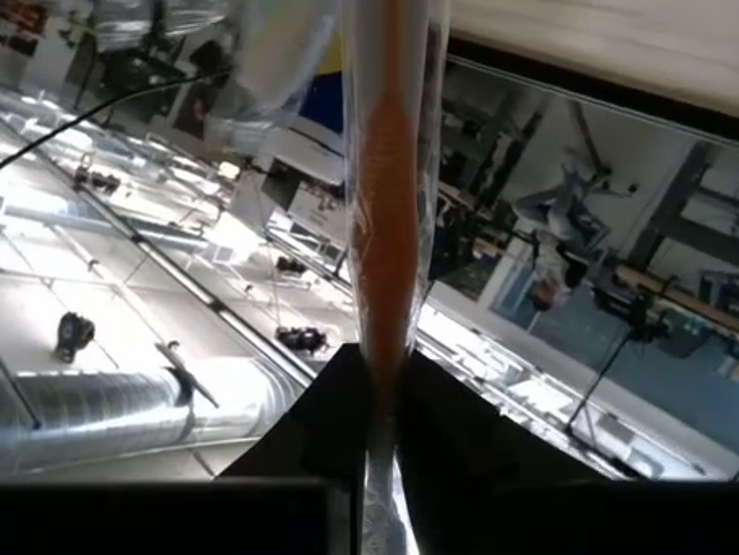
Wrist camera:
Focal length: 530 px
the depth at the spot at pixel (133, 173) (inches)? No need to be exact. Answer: Roughly 198 inches.
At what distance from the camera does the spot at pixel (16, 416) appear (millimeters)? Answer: Roughly 2294 millimeters.
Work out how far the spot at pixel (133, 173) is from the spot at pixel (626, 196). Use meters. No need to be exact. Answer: Roughly 4.31 meters.
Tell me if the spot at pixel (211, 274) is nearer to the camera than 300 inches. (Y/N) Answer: Y.
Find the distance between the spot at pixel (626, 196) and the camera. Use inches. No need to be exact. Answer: Roughly 135 inches.
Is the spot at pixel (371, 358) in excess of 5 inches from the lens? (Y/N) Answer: N.
